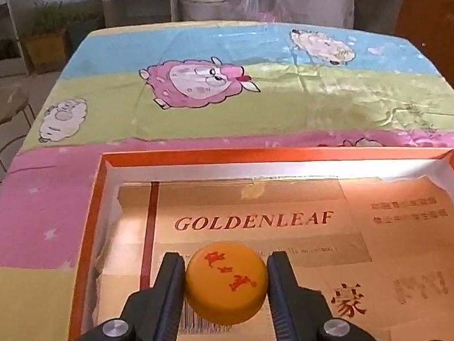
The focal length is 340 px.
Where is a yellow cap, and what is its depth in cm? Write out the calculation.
Location: (225, 284)
Endpoints: (226, 242), (226, 325)
Span in pixels = 325 - 242 = 83 px
Real span ≈ 2.9 cm
Depth = focal length × real span / span in pixels = 340 × 2.9 / 83 = 11.9 cm
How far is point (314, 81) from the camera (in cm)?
37.9
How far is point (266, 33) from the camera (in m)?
0.468
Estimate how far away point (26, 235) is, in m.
0.226
